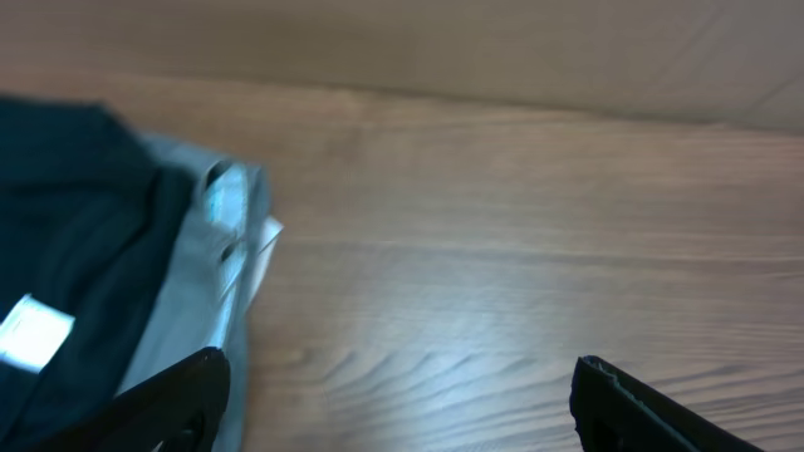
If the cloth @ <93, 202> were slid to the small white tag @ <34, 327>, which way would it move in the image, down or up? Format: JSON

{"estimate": "down"}

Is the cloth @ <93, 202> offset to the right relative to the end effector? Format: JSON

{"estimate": false}

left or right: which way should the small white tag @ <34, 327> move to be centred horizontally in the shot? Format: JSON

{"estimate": "right"}

